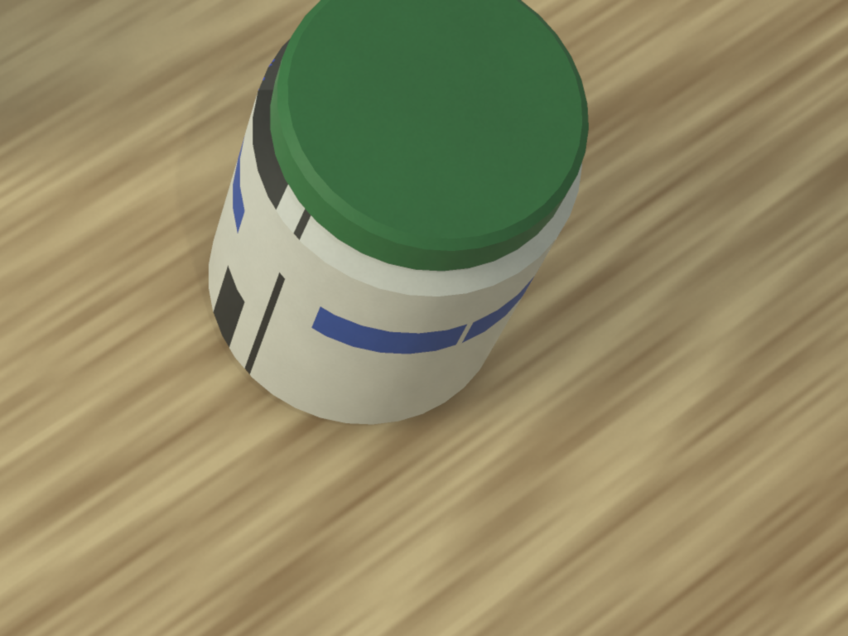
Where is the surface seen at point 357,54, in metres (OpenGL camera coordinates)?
(-0.015, 0.058, -0.579)

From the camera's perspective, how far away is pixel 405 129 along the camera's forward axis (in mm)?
574

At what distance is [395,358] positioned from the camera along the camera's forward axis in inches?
24.25

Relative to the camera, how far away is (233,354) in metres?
0.66

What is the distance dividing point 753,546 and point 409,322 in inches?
5.03

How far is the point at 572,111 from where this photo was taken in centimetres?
58.4

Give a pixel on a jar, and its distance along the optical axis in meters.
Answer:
[395, 200], 0.567 meters

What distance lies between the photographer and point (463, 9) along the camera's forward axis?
23.18 inches

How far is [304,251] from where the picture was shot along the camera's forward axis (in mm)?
584

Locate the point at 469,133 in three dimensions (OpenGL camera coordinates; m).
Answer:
(0.010, 0.040, -0.577)

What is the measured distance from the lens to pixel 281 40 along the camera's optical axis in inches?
27.57

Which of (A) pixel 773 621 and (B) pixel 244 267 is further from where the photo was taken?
(A) pixel 773 621

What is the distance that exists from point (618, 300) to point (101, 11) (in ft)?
0.51

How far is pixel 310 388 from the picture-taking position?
64.1 cm

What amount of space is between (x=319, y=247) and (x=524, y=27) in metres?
0.07

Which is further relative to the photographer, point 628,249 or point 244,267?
point 628,249

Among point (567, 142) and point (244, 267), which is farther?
point (244, 267)

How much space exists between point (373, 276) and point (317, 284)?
17 mm
